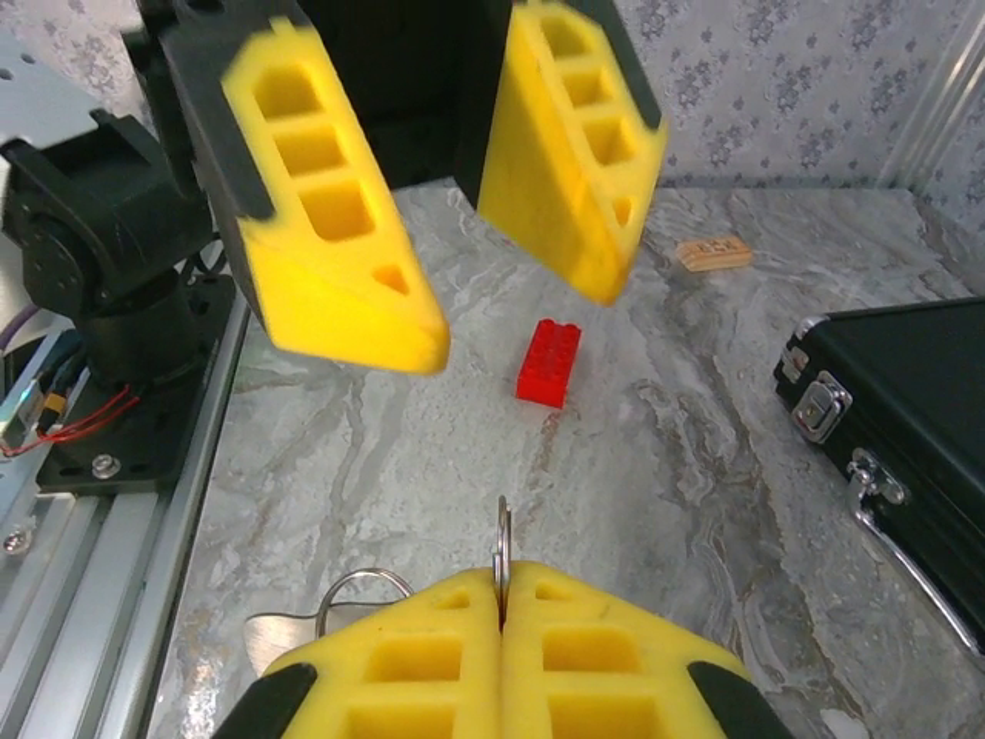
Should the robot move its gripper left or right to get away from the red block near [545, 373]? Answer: left
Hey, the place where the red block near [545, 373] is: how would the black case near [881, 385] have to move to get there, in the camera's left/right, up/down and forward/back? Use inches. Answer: left: 7.1 inches; up: 0.3 inches; forward: 2.3 inches
